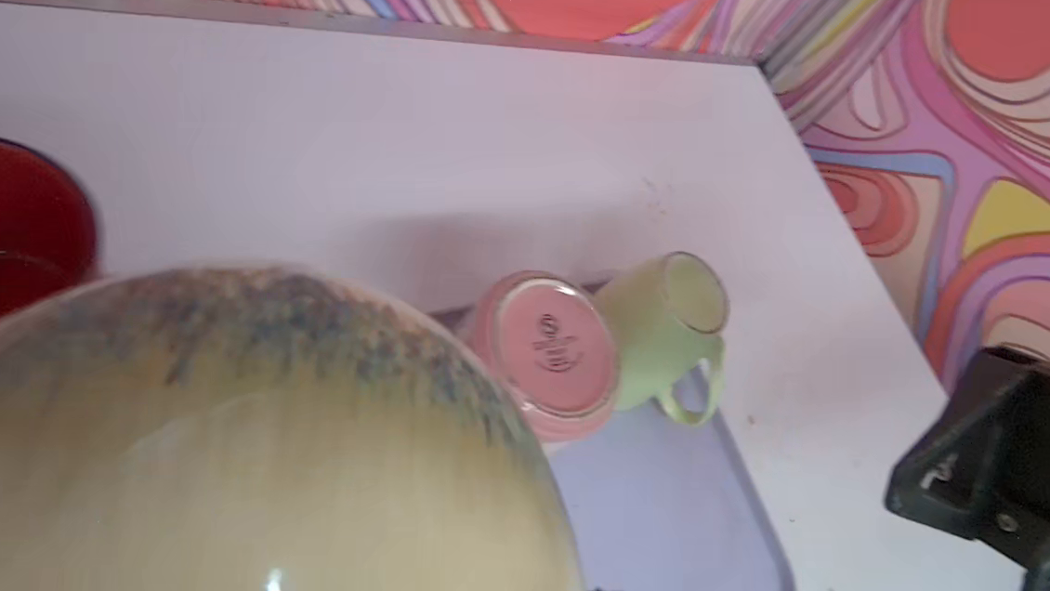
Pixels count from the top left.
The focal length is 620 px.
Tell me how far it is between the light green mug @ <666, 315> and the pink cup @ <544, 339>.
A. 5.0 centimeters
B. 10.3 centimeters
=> B
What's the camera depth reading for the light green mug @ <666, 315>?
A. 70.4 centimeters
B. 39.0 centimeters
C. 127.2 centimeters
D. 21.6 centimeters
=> B
